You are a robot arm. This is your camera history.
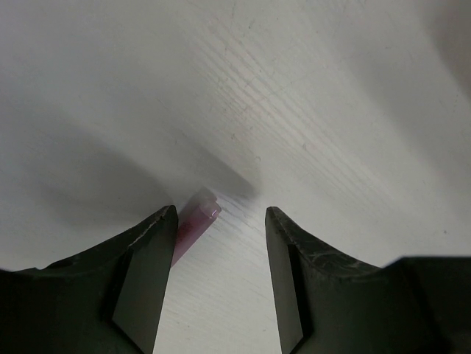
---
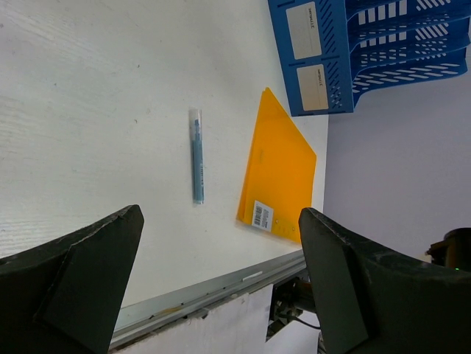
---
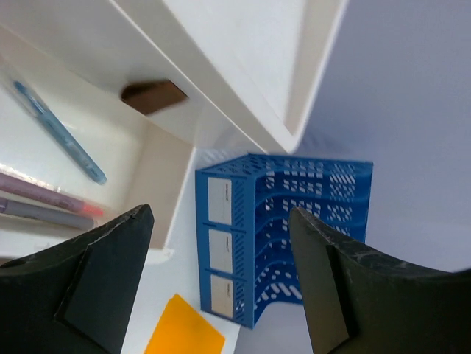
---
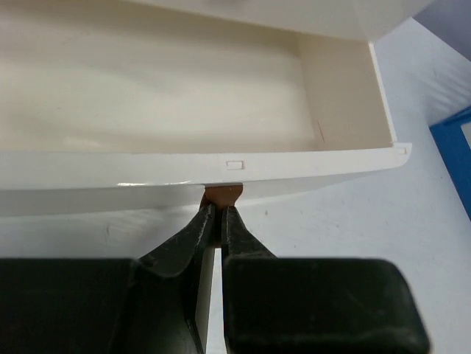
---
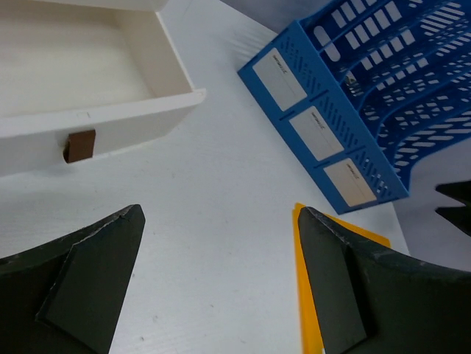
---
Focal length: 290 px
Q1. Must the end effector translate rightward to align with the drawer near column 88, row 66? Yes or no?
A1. No

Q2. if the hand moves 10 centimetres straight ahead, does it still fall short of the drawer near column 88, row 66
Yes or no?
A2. Yes

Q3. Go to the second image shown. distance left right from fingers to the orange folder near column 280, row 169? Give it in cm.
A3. Right 10.2 centimetres

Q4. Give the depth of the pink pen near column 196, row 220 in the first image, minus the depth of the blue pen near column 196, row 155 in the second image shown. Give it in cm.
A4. -21.3 centimetres

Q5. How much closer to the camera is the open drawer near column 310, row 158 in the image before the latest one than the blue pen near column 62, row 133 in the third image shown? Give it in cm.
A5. 7.7 centimetres

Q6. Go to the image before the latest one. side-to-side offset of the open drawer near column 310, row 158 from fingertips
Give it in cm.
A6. Right 4.8 centimetres

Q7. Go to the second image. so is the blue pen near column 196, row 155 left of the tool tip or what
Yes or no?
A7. Yes

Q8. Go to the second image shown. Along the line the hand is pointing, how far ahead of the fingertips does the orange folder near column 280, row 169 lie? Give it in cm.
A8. 29.6 centimetres

